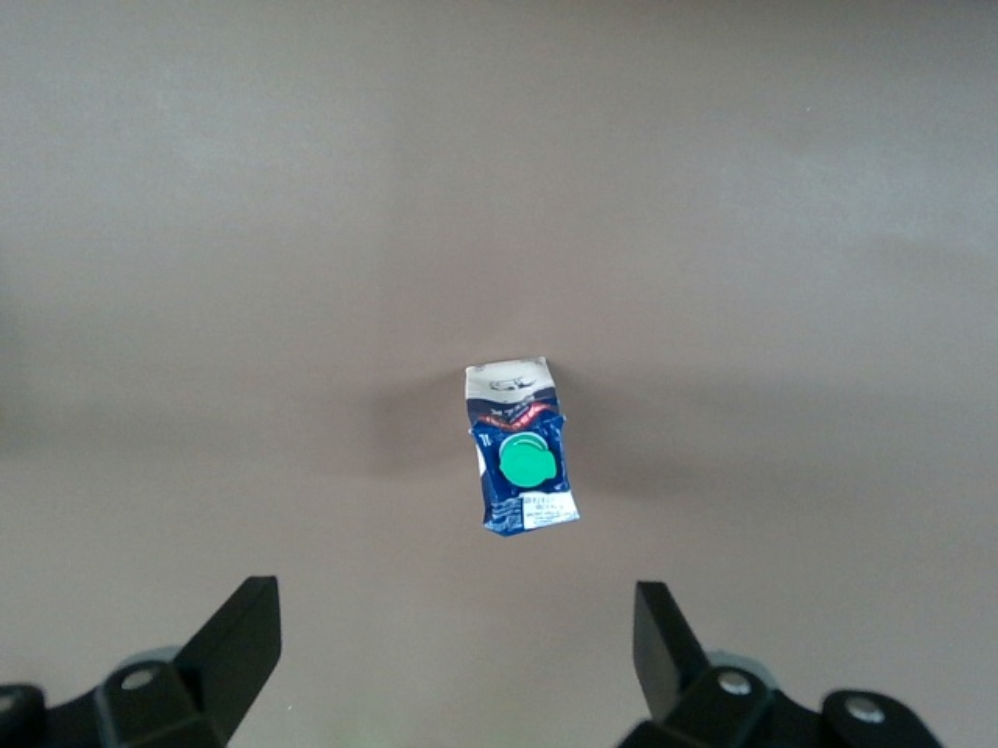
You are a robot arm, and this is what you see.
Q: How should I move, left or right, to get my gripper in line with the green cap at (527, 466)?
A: right
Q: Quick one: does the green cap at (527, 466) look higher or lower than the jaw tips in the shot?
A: higher
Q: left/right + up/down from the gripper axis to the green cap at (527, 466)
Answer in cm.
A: right: 2.9 cm; down: 2.2 cm
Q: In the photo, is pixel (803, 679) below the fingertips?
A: yes
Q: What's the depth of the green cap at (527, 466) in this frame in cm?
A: 38.1 cm
